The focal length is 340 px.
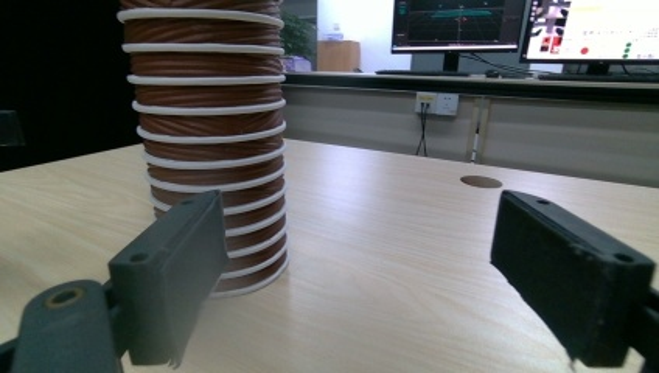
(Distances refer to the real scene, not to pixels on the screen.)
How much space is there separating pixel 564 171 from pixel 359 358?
4.577ft

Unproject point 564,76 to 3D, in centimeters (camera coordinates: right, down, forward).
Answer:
(92.0, -42.5, 130.7)

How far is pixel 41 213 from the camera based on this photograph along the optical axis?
1.051ft

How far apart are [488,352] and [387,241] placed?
119 mm

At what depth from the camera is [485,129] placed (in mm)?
1355

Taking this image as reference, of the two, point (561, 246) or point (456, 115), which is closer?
point (561, 246)

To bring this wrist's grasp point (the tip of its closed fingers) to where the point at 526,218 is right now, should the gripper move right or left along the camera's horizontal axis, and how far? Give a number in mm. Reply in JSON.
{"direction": "right", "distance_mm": 40}

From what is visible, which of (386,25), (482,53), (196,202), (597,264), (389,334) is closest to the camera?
(597,264)

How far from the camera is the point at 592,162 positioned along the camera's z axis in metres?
1.199

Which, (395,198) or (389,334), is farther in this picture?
(395,198)

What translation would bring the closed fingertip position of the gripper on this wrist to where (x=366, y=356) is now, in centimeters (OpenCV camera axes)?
(1.0, 7.8, 5.4)

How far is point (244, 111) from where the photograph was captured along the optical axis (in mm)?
177

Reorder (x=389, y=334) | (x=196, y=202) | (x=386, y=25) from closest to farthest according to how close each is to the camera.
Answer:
(x=196, y=202) < (x=389, y=334) < (x=386, y=25)

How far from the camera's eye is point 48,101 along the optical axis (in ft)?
3.391

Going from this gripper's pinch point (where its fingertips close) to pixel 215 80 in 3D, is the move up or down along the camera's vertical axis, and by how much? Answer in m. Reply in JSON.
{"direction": "up", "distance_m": 0.059}

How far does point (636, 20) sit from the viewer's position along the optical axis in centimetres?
125.7

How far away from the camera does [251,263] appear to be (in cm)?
20.8

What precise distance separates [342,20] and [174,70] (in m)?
4.764

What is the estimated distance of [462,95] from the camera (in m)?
1.355

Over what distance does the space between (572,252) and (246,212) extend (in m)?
0.162

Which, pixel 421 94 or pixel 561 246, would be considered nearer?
pixel 561 246

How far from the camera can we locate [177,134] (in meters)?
0.174

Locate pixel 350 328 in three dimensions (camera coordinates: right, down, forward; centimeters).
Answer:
(1.2, 7.8, 18.4)

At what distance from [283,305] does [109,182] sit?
0.319 metres

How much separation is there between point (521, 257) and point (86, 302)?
0.095 metres

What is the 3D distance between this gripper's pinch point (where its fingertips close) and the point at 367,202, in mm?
247

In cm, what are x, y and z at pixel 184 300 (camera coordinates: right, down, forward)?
(-3.1, 2.5, 7.3)
